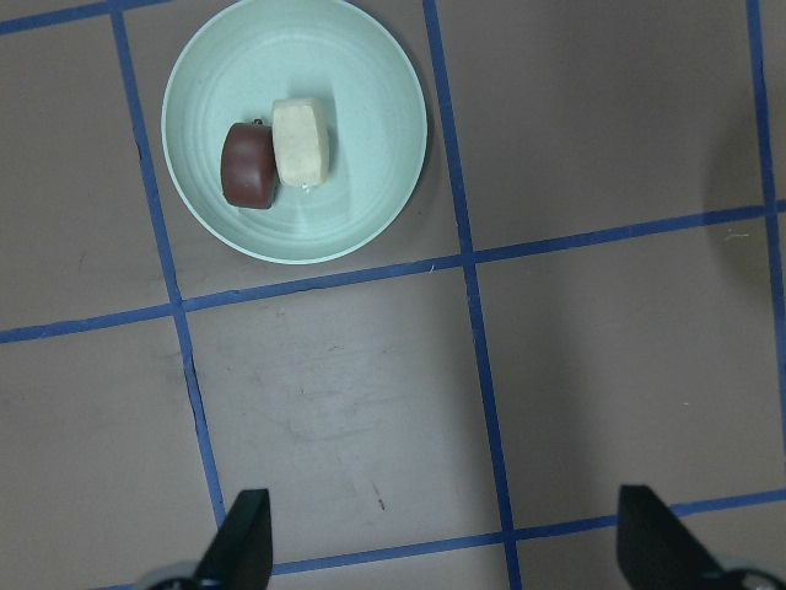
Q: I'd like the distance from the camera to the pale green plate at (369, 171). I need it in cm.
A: Looks like 44.9 centimeters.
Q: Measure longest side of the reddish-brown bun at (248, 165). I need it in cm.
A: I make the reddish-brown bun at (248, 165) about 6.2 centimeters.
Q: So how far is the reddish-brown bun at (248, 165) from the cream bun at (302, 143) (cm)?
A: The distance is about 4.3 centimeters.
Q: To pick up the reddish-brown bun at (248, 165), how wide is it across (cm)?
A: Approximately 3.8 centimeters.
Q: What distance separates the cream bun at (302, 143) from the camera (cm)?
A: The camera is 40.6 centimeters from the cream bun at (302, 143).
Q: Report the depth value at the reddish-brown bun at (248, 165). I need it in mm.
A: 412 millimeters, roughly.
